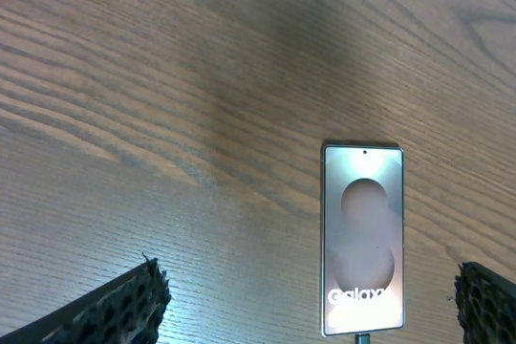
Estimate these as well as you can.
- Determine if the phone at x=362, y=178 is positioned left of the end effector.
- no
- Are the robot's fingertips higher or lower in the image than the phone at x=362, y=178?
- lower
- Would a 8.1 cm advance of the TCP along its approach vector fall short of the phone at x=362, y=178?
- yes
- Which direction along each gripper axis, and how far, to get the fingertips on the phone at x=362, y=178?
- right by 5.2 cm; down by 5.2 cm; forward by 17.2 cm
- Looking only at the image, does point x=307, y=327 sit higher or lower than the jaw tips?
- lower
